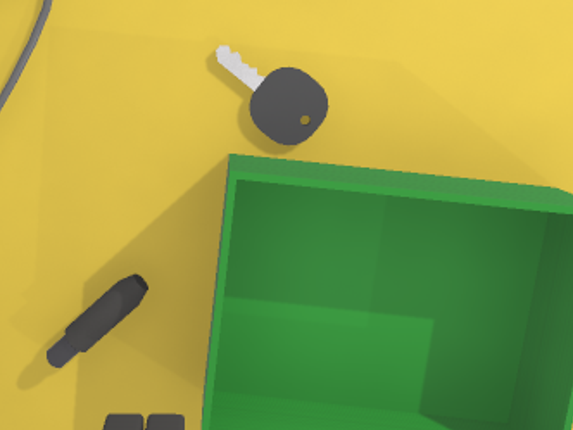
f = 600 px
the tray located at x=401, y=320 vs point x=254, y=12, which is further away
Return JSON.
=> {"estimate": "tray located at x=401, y=320"}
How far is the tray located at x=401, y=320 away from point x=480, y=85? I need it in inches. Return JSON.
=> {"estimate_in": 3.8}
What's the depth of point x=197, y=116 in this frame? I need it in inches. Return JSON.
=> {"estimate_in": 9.1}
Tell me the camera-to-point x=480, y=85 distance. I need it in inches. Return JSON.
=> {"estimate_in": 9.4}
